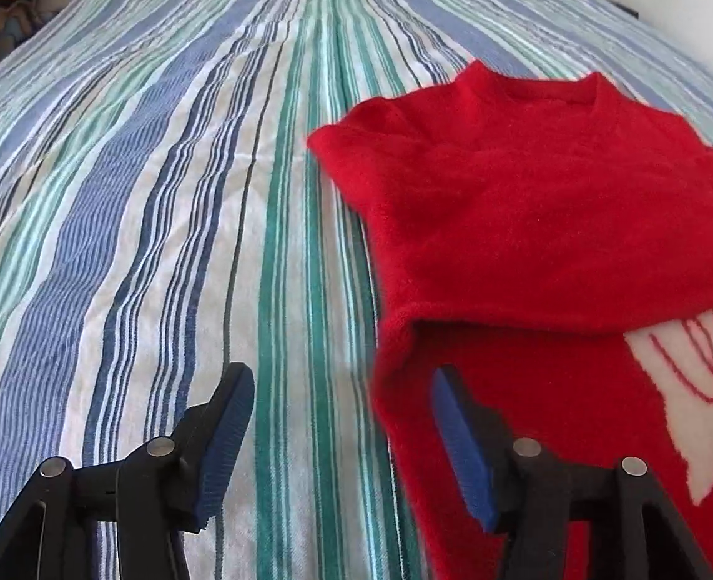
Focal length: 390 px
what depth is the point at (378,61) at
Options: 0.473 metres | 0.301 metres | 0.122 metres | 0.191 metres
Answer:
0.301 metres
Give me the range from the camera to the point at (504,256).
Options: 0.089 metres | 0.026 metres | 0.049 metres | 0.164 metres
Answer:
0.164 metres
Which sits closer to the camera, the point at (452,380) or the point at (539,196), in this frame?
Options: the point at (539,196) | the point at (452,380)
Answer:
the point at (452,380)
